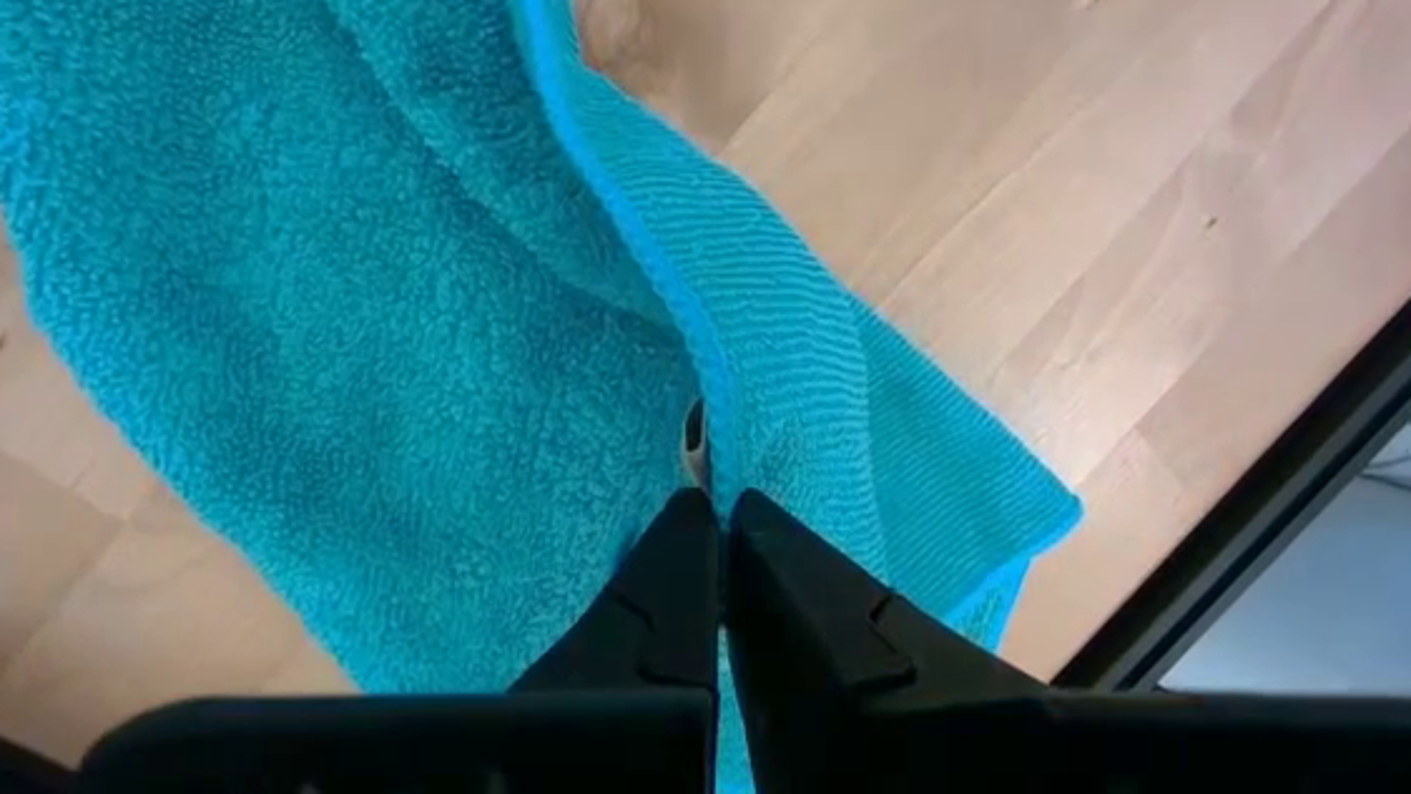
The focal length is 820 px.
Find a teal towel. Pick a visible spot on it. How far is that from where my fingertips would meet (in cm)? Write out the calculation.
Where the fingertips would meet: pixel (707, 533), depth ≈ 11.0 cm
Teal towel: pixel (405, 280), depth ≈ 17.1 cm
Forward = object depth - fingertip depth = 17.1 - 11.0 = 6.1 cm
Right of the fingertips ≈ -5.8 cm
Down from the fingertips ≈ -4.2 cm
Distance = sqrt(forward^2 + right^2 + down^2) = sqrt(6.1^2 + (-5.8)^2 + (-4.2)^2) = 9.4 cm
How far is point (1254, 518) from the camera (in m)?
0.24
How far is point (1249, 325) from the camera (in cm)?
22.9
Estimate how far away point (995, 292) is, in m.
0.21
